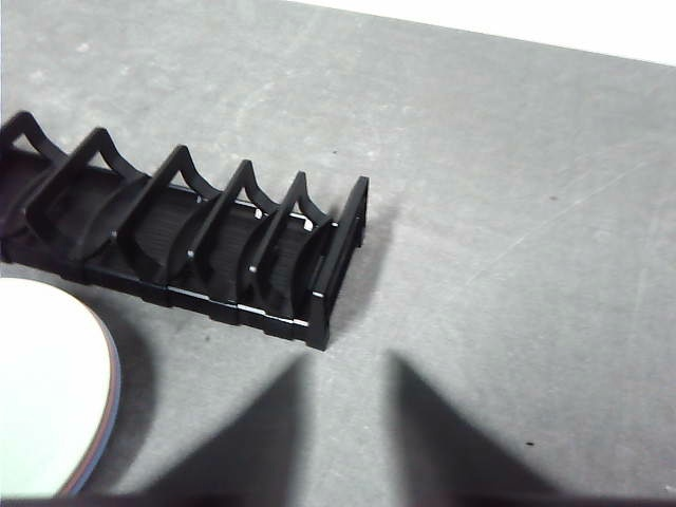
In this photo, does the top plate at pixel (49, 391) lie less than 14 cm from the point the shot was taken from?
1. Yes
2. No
2
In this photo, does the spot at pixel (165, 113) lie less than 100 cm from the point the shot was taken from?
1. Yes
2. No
1
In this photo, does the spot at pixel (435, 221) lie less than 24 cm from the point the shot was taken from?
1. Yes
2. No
2
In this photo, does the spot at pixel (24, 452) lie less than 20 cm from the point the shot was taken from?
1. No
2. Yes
1
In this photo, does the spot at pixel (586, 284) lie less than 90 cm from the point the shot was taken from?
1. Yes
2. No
1
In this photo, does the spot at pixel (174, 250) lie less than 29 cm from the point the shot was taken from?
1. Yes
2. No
2
